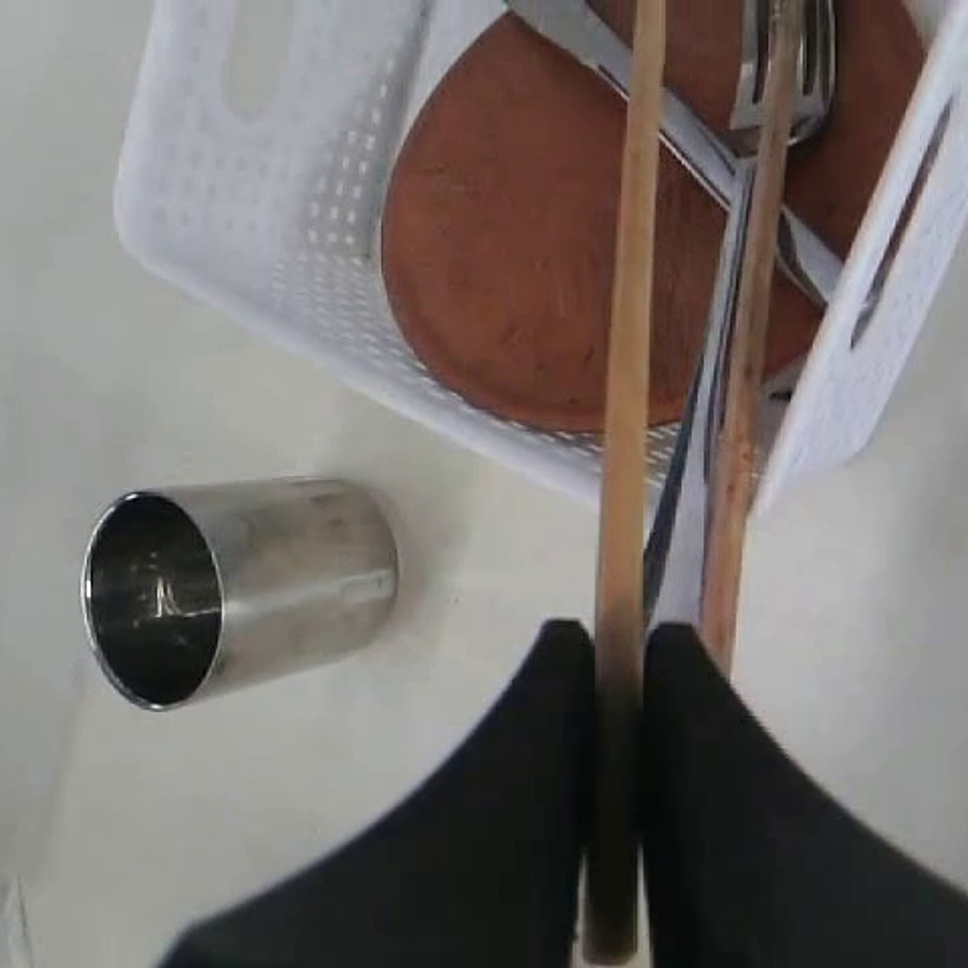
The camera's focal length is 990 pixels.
### How wide does the hand have to open to take the steel cup at column 232, row 585 (millimeters)? No need to be exact. Tell me briefly.
roughly 61 mm

### Between the brown plate at column 535, row 245 and the white basket at column 253, row 245, what's the distance (millimeters)? No need to be exact. Answer in a sentence.
My estimate is 104 mm.

### Out of the steel cup at column 232, row 585 and the fork at column 813, row 93, which is closer in? Tell me briefly.
Looks like the fork.

### When you look at this picture and think about how far things are from the camera, which would you say is nearer, the white basket at column 253, row 245 or the brown plate at column 535, row 245? Answer in a sentence.
Pretty sure it's the brown plate.

